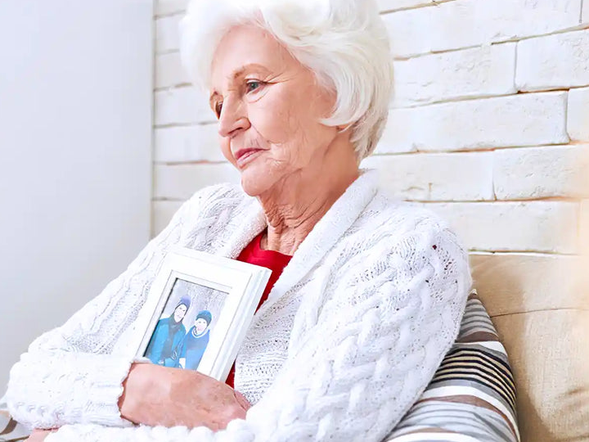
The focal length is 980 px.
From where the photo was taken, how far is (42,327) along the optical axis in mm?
1388

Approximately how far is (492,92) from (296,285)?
323 millimetres

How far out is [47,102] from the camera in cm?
138

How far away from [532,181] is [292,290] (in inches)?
11.3

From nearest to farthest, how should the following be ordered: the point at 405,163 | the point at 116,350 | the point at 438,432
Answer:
the point at 438,432
the point at 116,350
the point at 405,163

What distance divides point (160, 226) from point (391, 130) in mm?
478

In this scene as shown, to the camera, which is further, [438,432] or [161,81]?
[161,81]

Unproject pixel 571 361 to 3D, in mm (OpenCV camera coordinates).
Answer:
(208, 107, 772)

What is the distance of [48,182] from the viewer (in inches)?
54.6

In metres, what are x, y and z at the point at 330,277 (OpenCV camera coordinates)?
(0.03, 0.05, 0.82)

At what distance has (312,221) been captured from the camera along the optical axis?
0.92m

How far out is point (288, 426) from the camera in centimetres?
68

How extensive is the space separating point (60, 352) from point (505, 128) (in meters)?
0.49

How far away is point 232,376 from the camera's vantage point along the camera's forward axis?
87cm

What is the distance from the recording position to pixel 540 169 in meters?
0.99

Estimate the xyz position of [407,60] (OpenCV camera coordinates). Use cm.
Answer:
(13, -18, 113)

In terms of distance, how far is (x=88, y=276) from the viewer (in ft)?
4.67

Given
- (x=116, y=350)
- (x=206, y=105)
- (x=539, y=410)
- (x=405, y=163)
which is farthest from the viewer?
(x=206, y=105)

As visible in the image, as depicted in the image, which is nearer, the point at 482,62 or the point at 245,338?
the point at 245,338

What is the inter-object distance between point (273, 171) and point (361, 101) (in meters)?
0.10

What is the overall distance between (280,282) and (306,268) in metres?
0.03

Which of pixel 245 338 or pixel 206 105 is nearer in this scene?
pixel 245 338

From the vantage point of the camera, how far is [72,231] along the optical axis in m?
1.41
